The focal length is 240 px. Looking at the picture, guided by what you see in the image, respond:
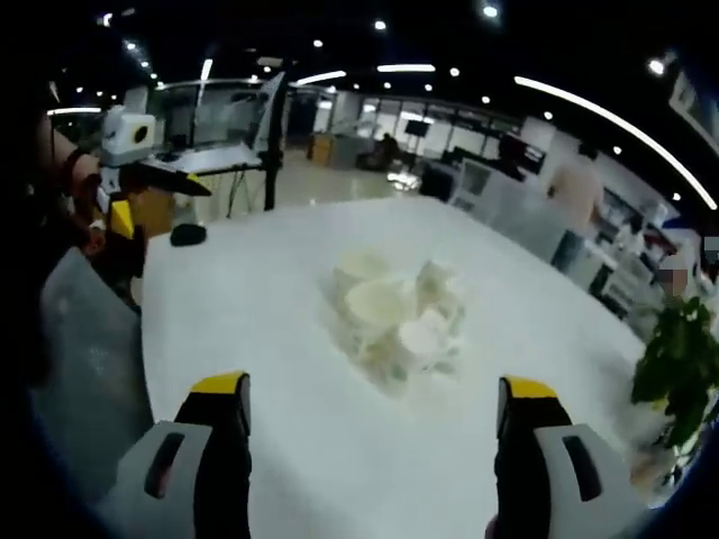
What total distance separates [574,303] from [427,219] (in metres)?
0.622

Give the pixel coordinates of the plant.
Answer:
(680,365)

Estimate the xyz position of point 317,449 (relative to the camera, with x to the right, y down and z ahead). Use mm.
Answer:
(-54, 178, 189)

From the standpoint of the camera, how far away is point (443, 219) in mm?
891

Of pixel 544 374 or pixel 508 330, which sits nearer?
pixel 544 374

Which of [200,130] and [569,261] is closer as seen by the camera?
[569,261]

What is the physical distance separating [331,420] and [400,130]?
6.217m

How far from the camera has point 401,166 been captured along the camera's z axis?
530.0 cm

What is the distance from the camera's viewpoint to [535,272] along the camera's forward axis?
699mm

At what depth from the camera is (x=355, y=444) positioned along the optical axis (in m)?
0.203

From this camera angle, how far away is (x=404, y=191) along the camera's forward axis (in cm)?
435.5

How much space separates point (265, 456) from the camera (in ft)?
0.547

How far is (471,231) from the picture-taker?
86.3 centimetres

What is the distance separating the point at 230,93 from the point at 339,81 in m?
2.766

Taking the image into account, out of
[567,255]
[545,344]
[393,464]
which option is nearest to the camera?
[393,464]

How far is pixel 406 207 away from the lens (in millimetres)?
911

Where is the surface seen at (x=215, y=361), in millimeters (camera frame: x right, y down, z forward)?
(-195, 109, 238)

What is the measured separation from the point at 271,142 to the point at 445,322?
701mm
